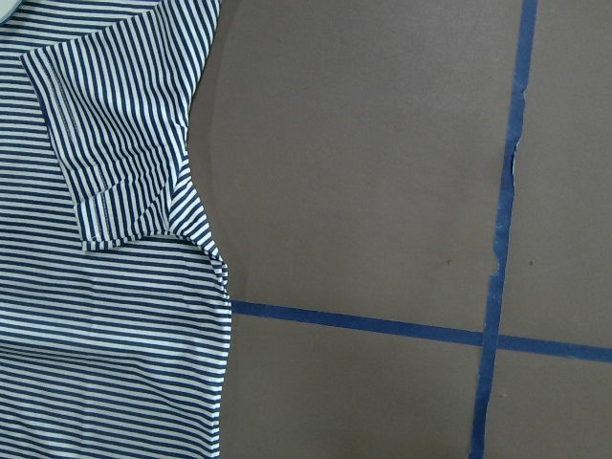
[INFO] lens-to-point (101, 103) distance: 336 millimetres
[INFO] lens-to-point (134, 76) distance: 340 millimetres
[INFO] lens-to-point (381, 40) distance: 322 millimetres
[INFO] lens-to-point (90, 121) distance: 344 millimetres
